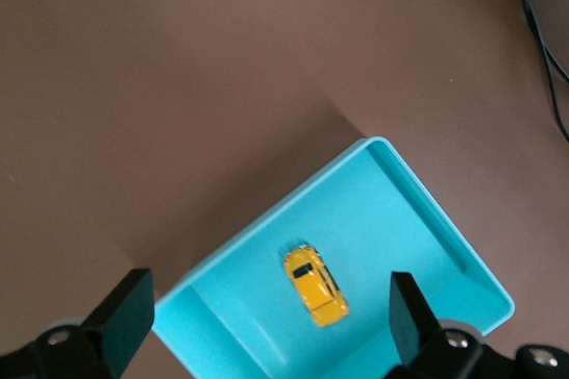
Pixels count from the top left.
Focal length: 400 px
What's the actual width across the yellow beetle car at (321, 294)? 4.4 cm
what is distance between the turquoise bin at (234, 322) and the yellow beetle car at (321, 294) 13.2 cm
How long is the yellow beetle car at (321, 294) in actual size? 10.2 cm
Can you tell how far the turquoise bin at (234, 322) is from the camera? 53.0 cm
